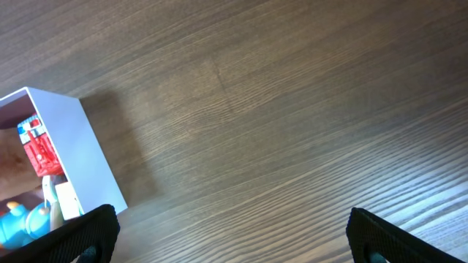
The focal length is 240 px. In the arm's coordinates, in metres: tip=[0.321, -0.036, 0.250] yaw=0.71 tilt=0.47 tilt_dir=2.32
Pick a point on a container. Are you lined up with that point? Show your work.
Container: pixel (83, 158)
Spot straight below the gripper: (236, 160)
Offset right in the picture ≈ -0.209 m
Offset up in the picture ≈ 0.005 m
Picture right, in the arm's axes = (cos(yaw), sin(yaw)) = (cos(0.71), sin(0.71)) = (0.758, 0.652)
Picture up, in the arm's axes = (-sin(yaw), cos(yaw)) = (-0.652, 0.758)
Move = offset right × picture right + offset up × picture up = -0.209 × (0.758, 0.652) + 0.005 × (-0.652, 0.758) = (-0.162, -0.132) m
New position = tip + move = (0.321, -0.036) + (-0.162, -0.132) = (0.159, -0.168) m
Length of the move = √((-0.162)² + (-0.132)²) = 0.209 m
Lined up (within 0.02 m)? 0.209 ≥ 0.02, so no
